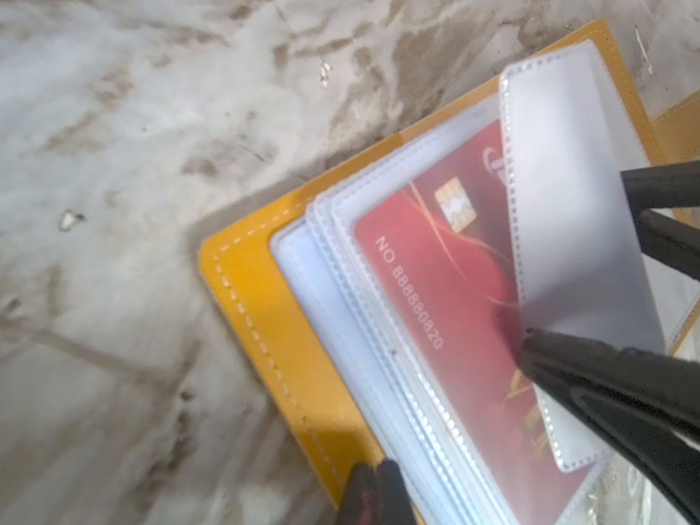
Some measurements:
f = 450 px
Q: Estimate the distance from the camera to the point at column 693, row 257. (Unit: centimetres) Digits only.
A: 11.9
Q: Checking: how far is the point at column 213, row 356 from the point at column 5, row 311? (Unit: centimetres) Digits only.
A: 3.5
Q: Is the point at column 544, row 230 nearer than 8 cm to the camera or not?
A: No
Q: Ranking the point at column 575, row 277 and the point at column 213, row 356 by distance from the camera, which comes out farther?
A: point at column 575, row 277
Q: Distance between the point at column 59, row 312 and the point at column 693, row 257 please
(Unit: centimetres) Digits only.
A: 15.0
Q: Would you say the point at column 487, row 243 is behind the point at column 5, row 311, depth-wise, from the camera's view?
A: Yes
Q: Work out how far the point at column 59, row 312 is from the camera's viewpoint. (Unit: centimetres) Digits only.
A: 8.5
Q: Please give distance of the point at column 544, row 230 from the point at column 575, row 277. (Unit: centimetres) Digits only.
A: 1.4
